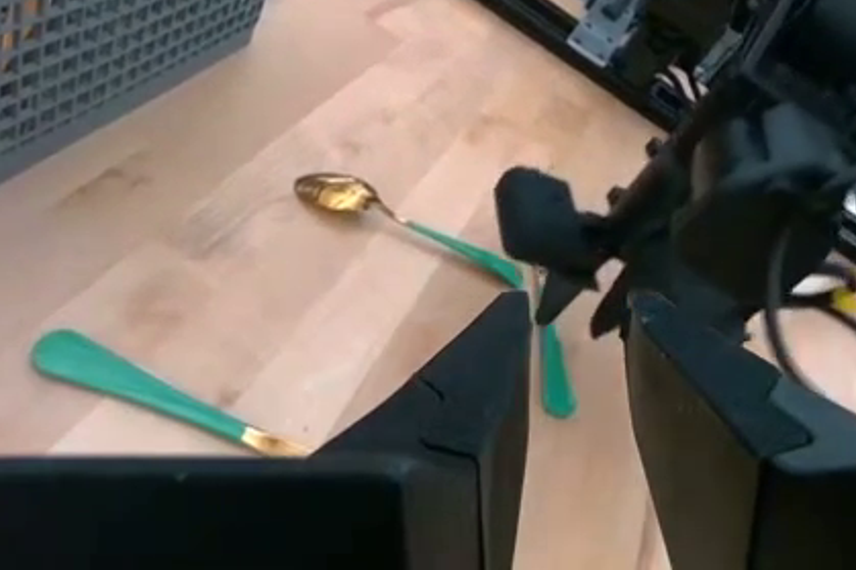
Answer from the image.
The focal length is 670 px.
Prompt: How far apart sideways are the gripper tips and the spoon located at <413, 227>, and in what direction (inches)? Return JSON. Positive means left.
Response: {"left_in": 3.3}

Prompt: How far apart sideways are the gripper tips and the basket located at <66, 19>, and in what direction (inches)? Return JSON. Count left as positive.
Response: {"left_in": 8.8}

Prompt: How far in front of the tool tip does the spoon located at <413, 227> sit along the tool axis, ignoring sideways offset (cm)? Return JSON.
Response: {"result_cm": 32.6}

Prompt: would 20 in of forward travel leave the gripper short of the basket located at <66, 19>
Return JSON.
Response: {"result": false}

